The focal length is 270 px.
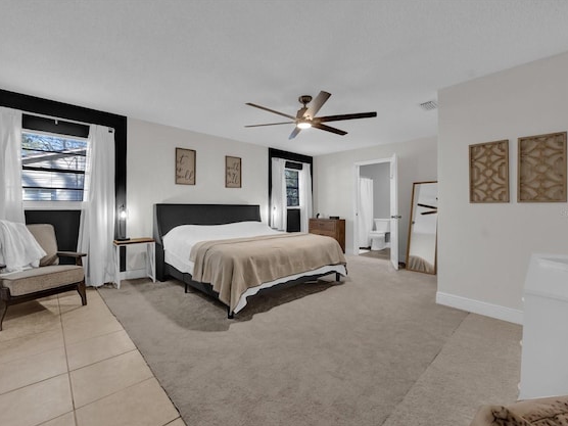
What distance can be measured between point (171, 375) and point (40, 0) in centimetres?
283

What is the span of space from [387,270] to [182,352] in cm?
412

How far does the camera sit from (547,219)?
2.72 meters

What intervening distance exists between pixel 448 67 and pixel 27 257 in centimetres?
506

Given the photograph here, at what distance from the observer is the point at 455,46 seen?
98.6 inches

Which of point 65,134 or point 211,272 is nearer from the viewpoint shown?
point 211,272

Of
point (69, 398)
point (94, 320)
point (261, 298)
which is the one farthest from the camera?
point (261, 298)

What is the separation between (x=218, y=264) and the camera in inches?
116

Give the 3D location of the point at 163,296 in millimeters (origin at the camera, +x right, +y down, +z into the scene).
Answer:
(-1589, 1105, 3489)

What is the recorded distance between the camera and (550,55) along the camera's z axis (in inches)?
106

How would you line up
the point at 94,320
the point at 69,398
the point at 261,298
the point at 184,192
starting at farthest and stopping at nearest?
the point at 184,192
the point at 261,298
the point at 94,320
the point at 69,398

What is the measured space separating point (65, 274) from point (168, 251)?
4.50 feet

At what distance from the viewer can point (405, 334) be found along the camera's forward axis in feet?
8.44

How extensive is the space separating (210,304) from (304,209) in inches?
171

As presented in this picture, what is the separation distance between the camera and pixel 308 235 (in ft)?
14.6

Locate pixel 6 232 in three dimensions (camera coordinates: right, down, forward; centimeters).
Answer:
(-302, 21, 280)

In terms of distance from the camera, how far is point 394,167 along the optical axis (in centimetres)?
537

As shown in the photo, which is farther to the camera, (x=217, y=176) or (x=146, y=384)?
(x=217, y=176)

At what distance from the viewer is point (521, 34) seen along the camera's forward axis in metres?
2.36

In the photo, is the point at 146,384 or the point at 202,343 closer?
the point at 146,384

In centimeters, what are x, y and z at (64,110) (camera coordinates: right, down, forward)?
(-310, -144, 367)

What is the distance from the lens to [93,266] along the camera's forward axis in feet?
12.4

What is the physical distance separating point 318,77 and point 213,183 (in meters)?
3.09
